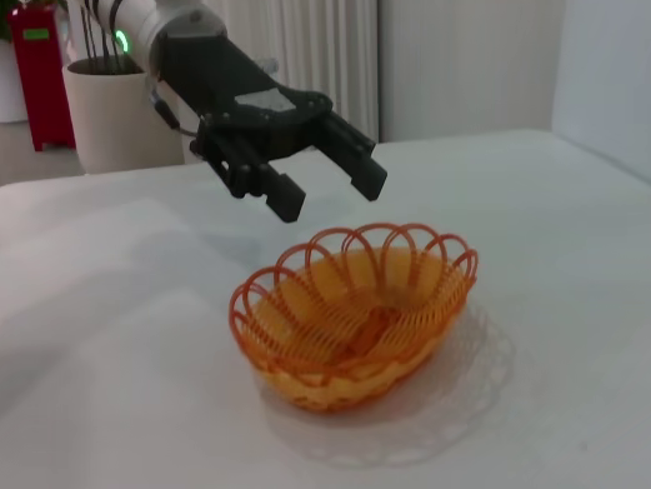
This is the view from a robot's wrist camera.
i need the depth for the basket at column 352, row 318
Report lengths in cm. roughly 44.6 centimetres
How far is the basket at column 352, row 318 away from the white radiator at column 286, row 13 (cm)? roughly 131.8 centimetres
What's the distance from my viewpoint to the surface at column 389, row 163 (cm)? roughly 76.4 centimetres
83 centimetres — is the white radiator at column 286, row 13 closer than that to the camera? no
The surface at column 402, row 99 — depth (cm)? roughly 167.5 centimetres
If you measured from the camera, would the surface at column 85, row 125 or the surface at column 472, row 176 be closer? the surface at column 472, row 176
